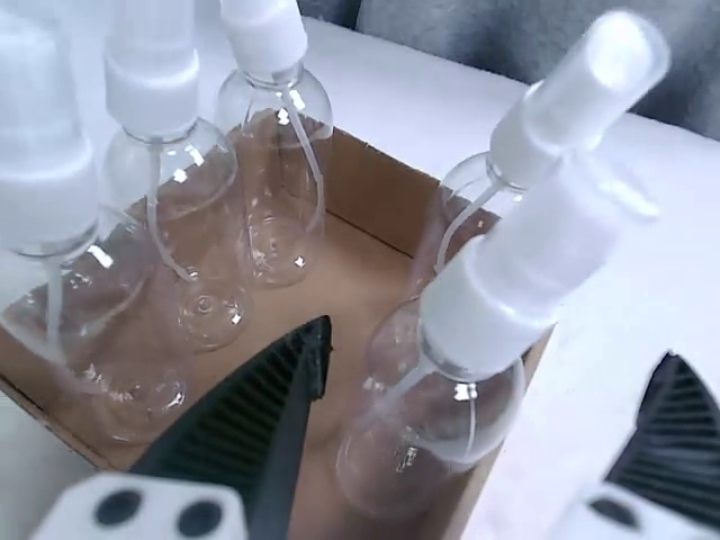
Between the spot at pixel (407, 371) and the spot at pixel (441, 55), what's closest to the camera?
the spot at pixel (407, 371)
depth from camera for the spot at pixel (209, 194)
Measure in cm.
16.1 centimeters
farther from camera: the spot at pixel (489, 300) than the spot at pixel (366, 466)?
no
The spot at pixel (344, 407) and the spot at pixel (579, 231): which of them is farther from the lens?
the spot at pixel (344, 407)
